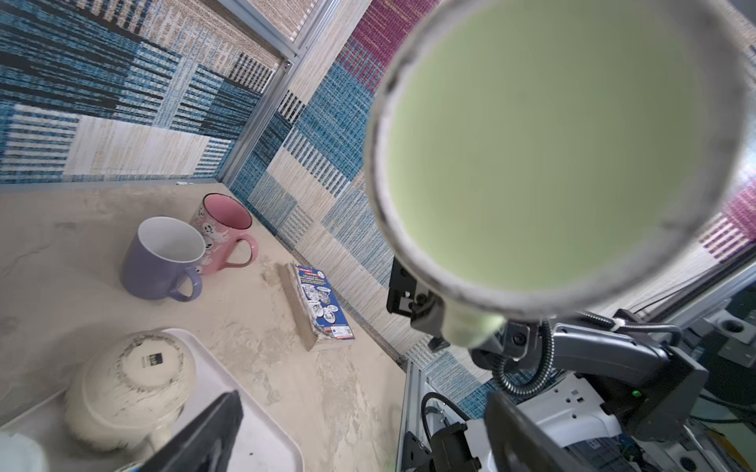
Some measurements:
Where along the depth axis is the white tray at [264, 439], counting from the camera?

Roughly 35.2 centimeters

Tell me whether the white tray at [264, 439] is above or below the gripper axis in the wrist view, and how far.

30.6 centimeters down

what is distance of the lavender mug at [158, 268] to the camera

Roughly 35.3 centimeters

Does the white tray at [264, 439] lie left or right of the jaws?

Left

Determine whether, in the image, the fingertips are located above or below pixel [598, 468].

Above

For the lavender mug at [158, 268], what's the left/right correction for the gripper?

27.5 centimeters to the left

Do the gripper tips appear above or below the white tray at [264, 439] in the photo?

Above

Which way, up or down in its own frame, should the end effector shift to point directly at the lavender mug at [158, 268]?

Down

